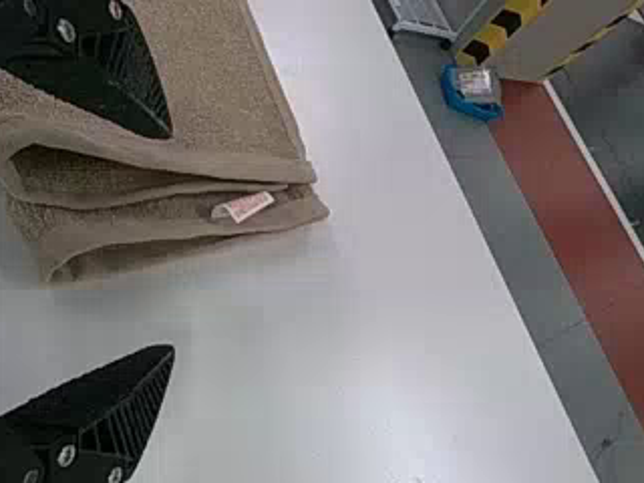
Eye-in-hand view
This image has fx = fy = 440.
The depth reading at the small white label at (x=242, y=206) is 9.9 inches.
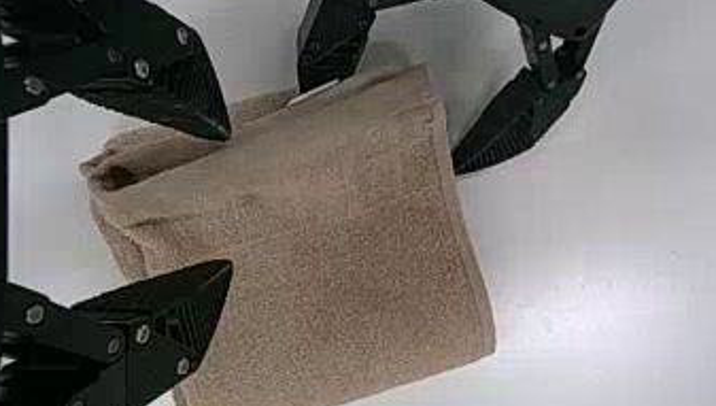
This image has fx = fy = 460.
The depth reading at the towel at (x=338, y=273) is 10.6 inches.
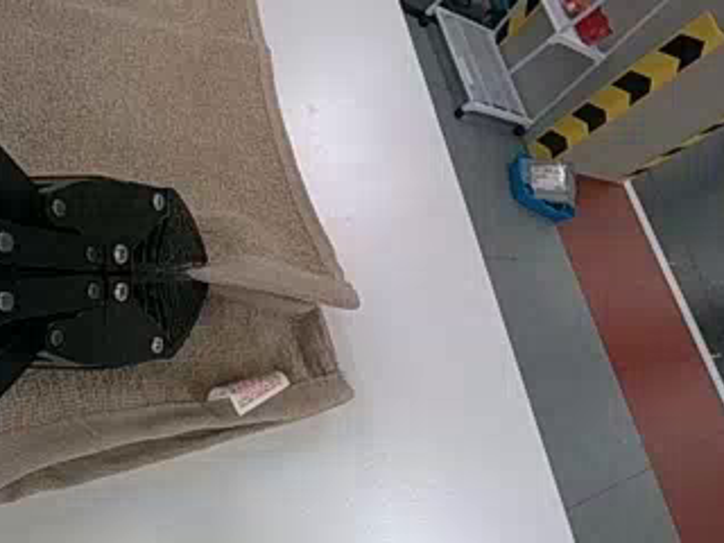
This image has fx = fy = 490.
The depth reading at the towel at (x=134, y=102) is 10.7 inches.
